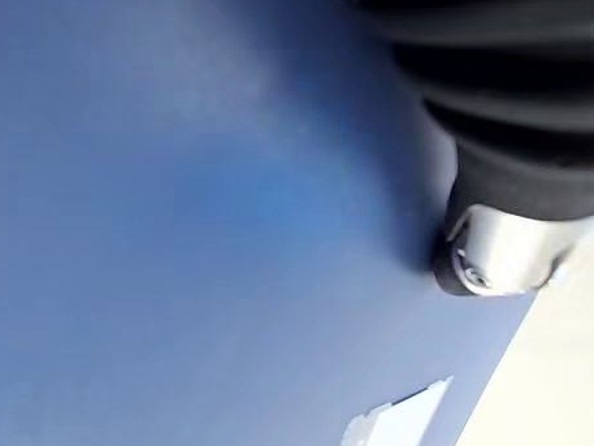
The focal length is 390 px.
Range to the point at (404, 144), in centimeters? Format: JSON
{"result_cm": 7.7}
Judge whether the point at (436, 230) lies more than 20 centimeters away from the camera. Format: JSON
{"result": false}
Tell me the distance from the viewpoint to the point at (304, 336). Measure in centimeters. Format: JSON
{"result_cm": 7.8}
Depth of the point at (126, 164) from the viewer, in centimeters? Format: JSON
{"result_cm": 4.7}
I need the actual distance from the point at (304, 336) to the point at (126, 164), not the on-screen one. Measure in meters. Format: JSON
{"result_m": 0.048}
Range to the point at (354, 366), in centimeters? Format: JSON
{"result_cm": 9.3}
